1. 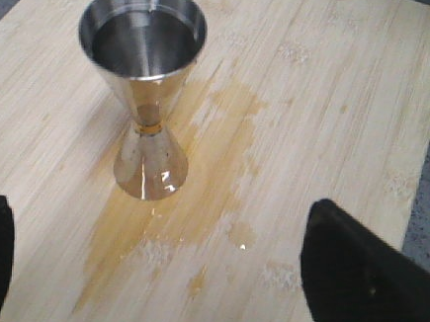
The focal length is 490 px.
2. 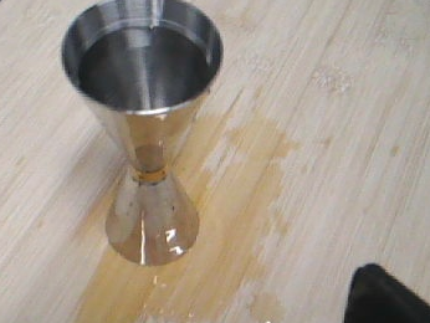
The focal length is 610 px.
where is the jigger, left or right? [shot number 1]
Left.

